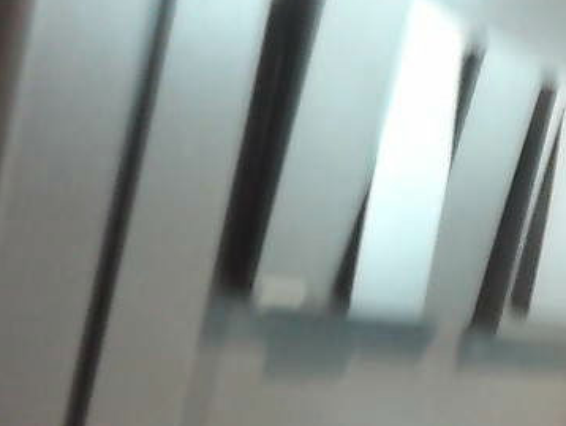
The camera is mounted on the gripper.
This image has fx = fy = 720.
### Could you estimate how far the switch plates located at (x=446, y=174) is from the camera?
(A) 30 centimeters
(B) 65 centimeters
(C) 44 centimeters
(D) 20 centimeters
D

### Give the depth of the surface at (x=249, y=323) relative to the camera.
(A) 85 centimeters
(B) 40 centimeters
(C) 18 centimeters
C

### What depth does the camera see the surface at (x=312, y=216) at?
(A) 12 centimeters
(B) 18 centimeters
B

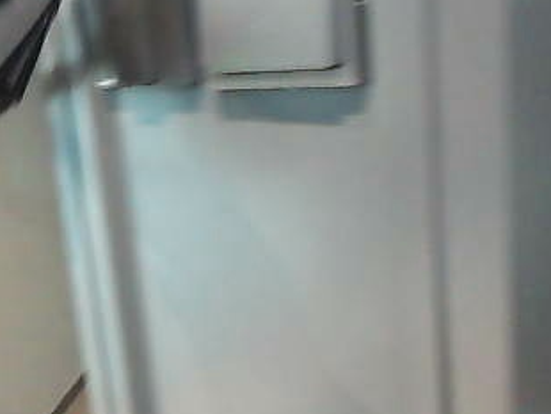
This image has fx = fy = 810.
### Could you estimate how far the grey wall panel located at (x=308, y=320) is from the camera?
(A) 36 centimeters
(B) 79 centimeters
A

### Give the depth of the surface at (x=550, y=386) relative to the camera.
(A) 53 centimeters
(B) 30 centimeters
B

### What depth does the camera see the surface at (x=6, y=87) at?
(A) 78 centimeters
(B) 41 centimeters
B

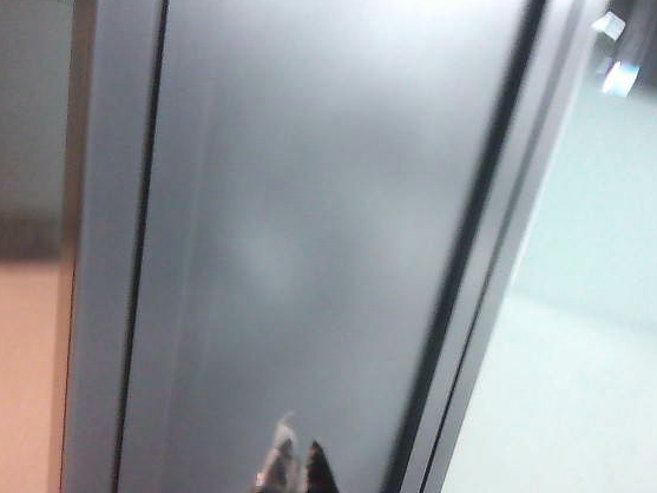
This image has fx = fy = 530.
### Could you estimate how far the dark grey wall panel located at (x=306, y=202) is from the camera?
(A) 62 centimeters
(B) 31 centimeters
(C) 7 centimeters
(D) 15 centimeters
B

### Give the depth of the surface at (x=629, y=179) relative to the camera.
(A) 54 centimeters
(B) 35 centimeters
A

### What depth does the camera see the surface at (x=637, y=223) at?
(A) 111 centimeters
(B) 56 centimeters
(C) 14 centimeters
(D) 28 centimeters
B

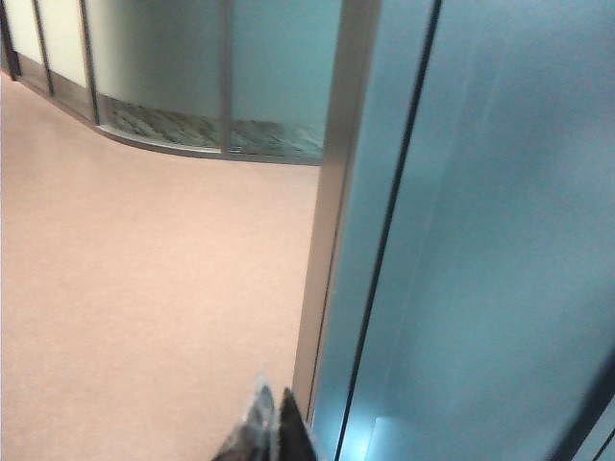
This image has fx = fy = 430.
### Could you estimate how far the pink floor located at (x=145, y=289) is from the camera?
(A) 147 centimeters
(B) 89 centimeters
A

### Give the depth of the surface at (x=312, y=428) relative to the camera.
(A) 127 centimeters
(B) 32 centimeters
(C) 64 centimeters
B

### What depth does the camera see the surface at (x=398, y=29) at?
(A) 19 centimeters
(B) 7 centimeters
(C) 4 centimeters
(D) 11 centimeters
A

